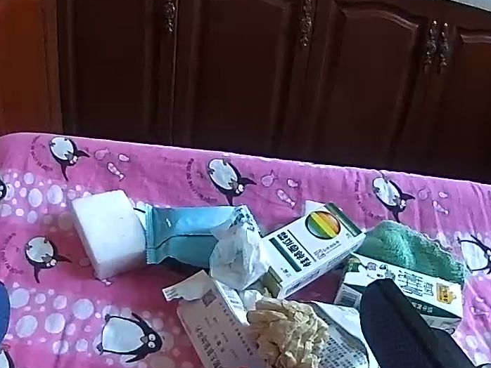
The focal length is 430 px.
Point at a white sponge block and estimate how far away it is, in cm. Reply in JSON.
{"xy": [110, 230], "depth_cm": 40.9}
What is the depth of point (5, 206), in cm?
45.5
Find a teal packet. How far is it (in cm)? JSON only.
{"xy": [181, 233], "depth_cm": 39.2}
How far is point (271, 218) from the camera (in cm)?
47.1
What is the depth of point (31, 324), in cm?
33.8
